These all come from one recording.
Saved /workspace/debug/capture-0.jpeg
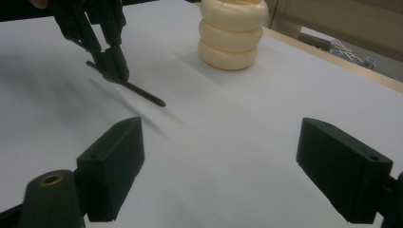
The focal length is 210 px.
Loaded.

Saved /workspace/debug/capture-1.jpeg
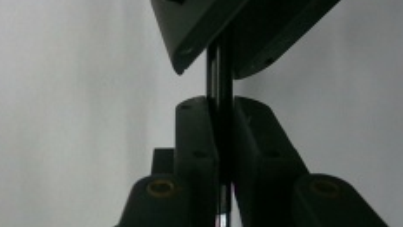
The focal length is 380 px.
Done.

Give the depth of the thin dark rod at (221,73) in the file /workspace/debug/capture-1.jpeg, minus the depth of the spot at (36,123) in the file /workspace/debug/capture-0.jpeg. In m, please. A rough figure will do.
-0.13 m
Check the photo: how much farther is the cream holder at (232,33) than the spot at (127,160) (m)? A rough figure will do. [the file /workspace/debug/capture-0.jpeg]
roughly 0.22 m
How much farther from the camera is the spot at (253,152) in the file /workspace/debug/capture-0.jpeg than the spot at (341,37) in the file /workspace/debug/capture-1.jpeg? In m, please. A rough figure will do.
0.06 m
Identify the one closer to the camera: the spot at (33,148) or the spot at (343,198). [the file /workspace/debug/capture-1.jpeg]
the spot at (343,198)
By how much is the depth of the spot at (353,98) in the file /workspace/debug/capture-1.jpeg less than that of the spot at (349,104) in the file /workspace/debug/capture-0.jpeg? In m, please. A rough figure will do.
0.14 m
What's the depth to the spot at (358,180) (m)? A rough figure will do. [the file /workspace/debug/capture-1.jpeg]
roughly 0.17 m
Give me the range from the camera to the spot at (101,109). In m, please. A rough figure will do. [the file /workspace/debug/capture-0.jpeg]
roughly 0.25 m
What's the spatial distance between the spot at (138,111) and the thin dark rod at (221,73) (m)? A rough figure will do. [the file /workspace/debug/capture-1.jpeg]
roughly 0.07 m
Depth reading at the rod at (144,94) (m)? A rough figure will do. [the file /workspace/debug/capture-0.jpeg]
roughly 0.26 m
